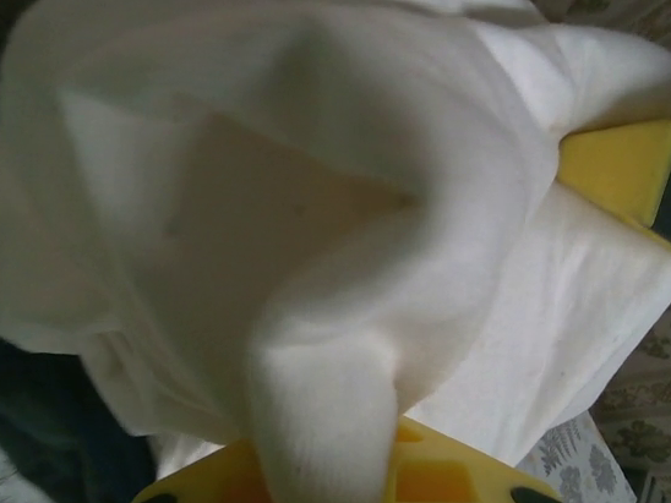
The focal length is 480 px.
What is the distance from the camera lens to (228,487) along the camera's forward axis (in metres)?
0.07

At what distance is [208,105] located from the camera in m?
0.11

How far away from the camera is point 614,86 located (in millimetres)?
156

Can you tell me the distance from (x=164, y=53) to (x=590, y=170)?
0.14 meters

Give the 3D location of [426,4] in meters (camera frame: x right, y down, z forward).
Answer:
(0.028, -0.076, 0.148)

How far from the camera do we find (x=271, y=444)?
0.206 feet

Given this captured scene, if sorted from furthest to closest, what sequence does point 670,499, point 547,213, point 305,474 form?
point 670,499 → point 547,213 → point 305,474

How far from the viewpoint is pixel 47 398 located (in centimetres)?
25.9

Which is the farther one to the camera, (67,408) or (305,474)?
(67,408)

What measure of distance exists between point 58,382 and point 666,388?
702 mm

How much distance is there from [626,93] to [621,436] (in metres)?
0.70

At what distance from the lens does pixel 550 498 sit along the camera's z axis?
0.199 feet

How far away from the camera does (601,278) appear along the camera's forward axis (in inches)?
7.05

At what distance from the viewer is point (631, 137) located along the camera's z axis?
15.6 cm

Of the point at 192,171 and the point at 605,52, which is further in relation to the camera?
the point at 605,52

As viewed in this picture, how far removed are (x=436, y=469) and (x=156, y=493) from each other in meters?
0.04

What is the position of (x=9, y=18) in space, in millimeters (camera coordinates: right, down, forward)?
(-228, -162, 332)

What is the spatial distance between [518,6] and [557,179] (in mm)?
63

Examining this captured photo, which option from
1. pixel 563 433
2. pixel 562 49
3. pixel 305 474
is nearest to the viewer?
pixel 305 474

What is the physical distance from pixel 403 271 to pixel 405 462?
0.097 ft

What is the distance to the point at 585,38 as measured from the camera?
0.15 m

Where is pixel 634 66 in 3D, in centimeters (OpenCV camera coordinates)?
(9.8, -6.0, 15.6)

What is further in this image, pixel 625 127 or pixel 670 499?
pixel 670 499
